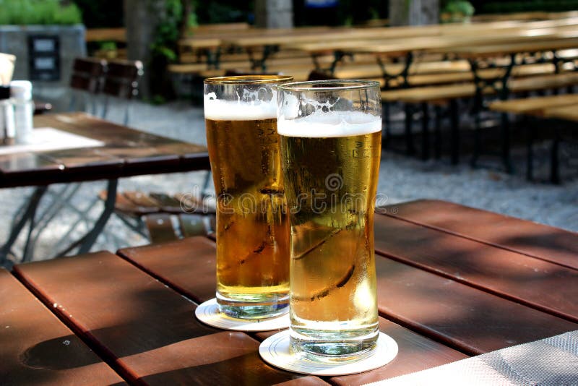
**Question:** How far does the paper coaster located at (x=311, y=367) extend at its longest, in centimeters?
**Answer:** 9.9

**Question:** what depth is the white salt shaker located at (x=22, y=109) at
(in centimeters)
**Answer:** 203.3

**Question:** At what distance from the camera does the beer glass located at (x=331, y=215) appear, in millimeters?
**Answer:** 923

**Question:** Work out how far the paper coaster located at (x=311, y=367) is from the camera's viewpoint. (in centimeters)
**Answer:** 91.1

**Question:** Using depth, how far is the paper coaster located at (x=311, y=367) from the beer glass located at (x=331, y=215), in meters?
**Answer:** 0.112

